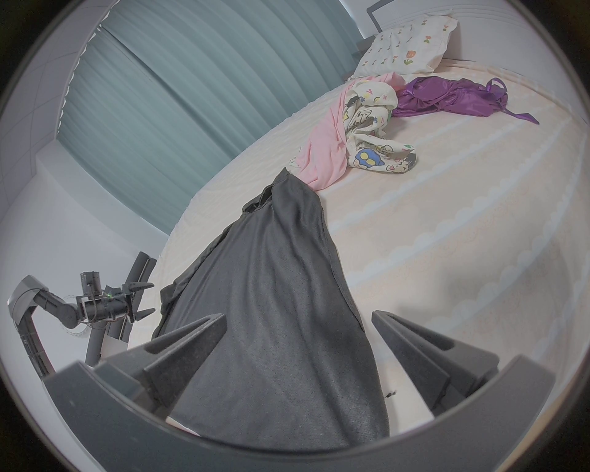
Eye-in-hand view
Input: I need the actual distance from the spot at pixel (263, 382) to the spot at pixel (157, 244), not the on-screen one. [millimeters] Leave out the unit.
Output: 2707
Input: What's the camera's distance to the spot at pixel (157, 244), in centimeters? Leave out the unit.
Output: 194.0
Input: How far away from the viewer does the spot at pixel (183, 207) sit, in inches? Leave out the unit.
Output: 72.2
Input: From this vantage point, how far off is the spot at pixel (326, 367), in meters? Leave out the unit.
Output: 0.116
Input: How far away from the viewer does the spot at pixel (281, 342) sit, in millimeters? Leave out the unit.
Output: 156
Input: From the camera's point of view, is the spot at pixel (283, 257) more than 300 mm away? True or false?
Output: false
